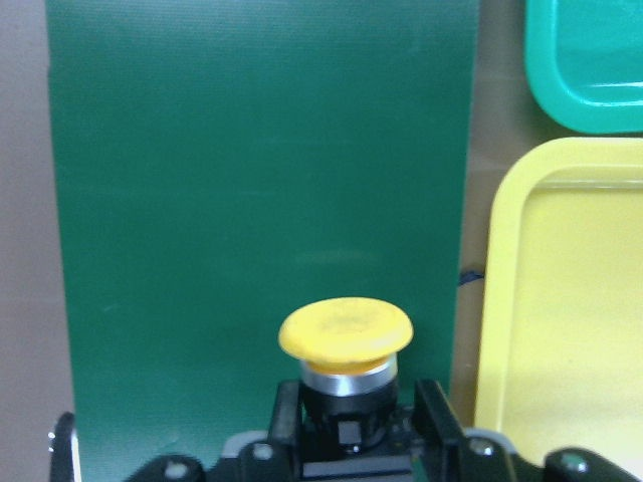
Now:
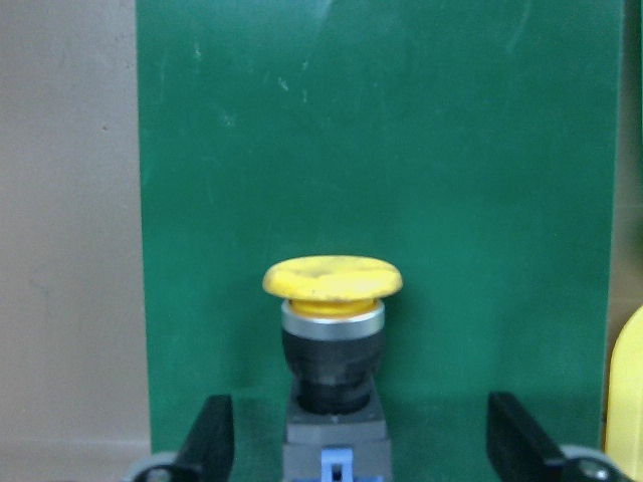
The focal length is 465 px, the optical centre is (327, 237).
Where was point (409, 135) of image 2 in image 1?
out of view
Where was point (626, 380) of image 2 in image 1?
[502, 227]
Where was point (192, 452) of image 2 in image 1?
on the gripper
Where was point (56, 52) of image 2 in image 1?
out of view
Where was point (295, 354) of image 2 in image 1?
moved
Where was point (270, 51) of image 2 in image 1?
out of view
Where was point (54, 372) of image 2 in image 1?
out of view
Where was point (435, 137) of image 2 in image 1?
out of view
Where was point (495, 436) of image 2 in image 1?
on the gripper
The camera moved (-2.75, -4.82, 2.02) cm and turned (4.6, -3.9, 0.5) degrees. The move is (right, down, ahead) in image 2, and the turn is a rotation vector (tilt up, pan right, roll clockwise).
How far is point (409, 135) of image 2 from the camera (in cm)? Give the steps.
In image 1: out of view, so can't triangulate
Estimated depth ≈ 14.4 cm
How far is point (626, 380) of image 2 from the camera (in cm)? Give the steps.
In image 1: (502, 227)
Lens distortion: small
Without the rotation = (502, 227) rotated by (-4.6, 3.9, -0.5) degrees = (539, 263)
Disparity in y = 263 − 380 = -117 px
Pixels from centre = 263 − 237 = 26 px
Depth = (focal length × move down − pixels from centre × move ahead) ÷ disparity = (465 × (-4.82) − 26 × 2.02) ÷ (-117) = (-2241.3 − 52.52) ÷ (-117) = -2293.82 ÷ (-117) = 19.6 cm
